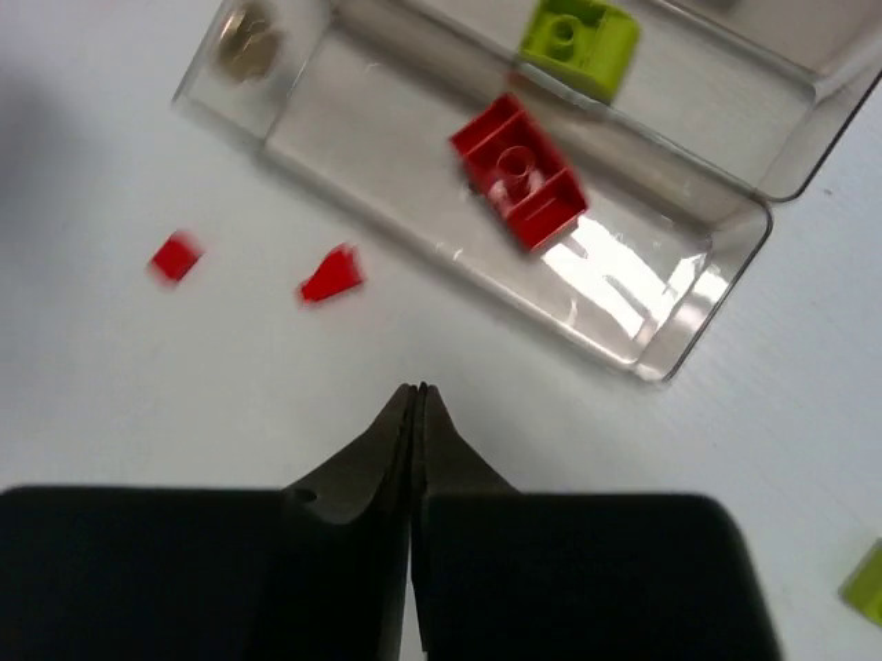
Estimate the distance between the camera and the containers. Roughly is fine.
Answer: 277 millimetres
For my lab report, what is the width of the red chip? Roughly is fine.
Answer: 20 millimetres
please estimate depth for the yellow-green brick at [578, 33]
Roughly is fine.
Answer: 233 millimetres
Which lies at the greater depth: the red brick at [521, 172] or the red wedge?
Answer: the red wedge
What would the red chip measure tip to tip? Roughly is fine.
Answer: 28 millimetres
